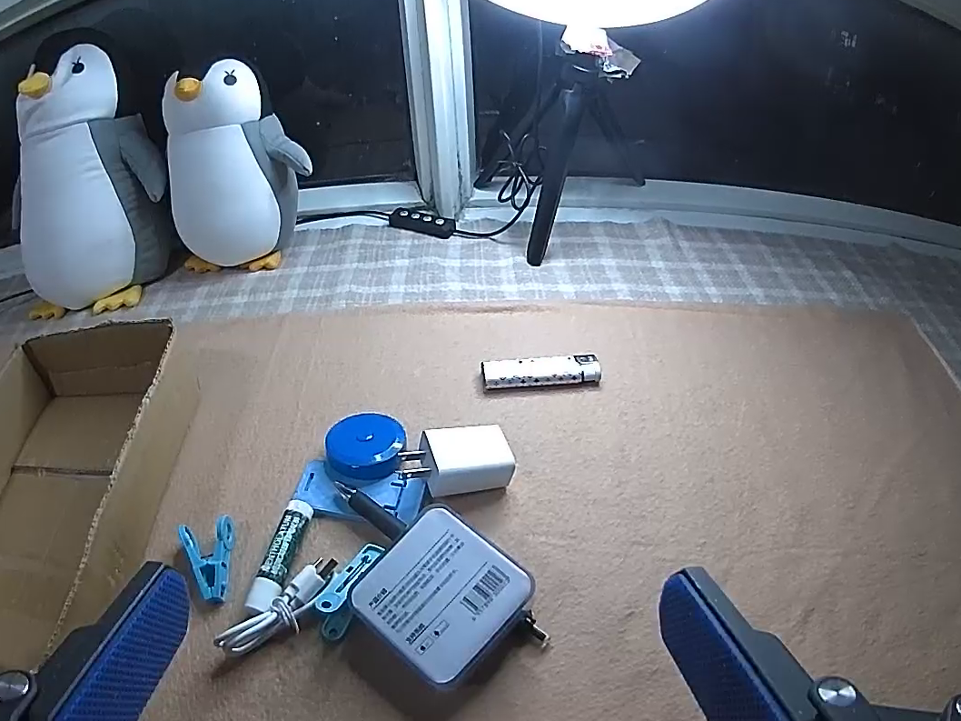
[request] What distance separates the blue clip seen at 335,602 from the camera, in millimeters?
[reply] 254 mm.
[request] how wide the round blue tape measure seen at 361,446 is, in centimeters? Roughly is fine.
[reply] 5 cm.
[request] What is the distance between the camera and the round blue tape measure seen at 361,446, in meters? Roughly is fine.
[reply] 0.33 m.
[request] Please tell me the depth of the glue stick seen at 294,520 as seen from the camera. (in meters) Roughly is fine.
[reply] 0.30 m.
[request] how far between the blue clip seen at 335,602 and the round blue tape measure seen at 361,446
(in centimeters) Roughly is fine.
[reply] 11 cm.
